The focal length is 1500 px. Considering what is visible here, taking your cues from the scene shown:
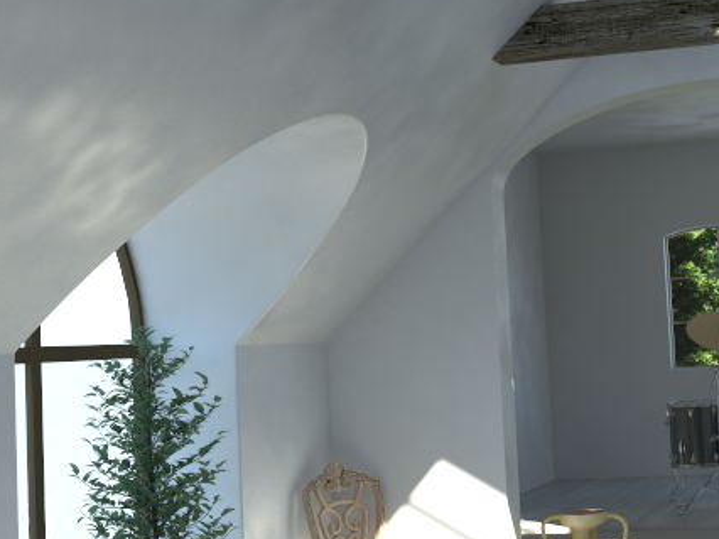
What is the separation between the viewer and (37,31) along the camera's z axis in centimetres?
433

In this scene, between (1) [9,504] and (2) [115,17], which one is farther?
(1) [9,504]

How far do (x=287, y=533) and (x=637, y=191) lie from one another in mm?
6289

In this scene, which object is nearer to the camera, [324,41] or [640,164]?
[324,41]

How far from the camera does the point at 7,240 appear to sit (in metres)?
5.14

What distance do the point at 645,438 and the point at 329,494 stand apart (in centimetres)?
529

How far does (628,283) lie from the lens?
43.4 ft

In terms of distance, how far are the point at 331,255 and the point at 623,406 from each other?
6.28 m

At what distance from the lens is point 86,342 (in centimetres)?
732

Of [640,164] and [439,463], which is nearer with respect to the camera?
[439,463]

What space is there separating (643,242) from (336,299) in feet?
18.6

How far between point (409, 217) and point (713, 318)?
3300 millimetres

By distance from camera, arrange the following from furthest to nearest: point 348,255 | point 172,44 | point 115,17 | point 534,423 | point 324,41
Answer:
1. point 534,423
2. point 348,255
3. point 324,41
4. point 172,44
5. point 115,17

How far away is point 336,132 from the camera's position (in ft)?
21.9

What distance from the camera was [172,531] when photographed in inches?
278

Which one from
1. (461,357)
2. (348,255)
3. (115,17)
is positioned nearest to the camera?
(115,17)

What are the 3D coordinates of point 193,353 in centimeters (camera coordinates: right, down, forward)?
(-82, 42, 767)

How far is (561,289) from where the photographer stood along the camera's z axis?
13.5 meters

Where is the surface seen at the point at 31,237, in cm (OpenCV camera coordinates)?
(-109, -11, 524)

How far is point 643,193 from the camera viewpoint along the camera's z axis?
13210 millimetres

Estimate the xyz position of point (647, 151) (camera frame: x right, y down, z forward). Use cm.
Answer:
(257, -106, 1321)

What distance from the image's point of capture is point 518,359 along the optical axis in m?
12.6

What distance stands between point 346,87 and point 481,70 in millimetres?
1176
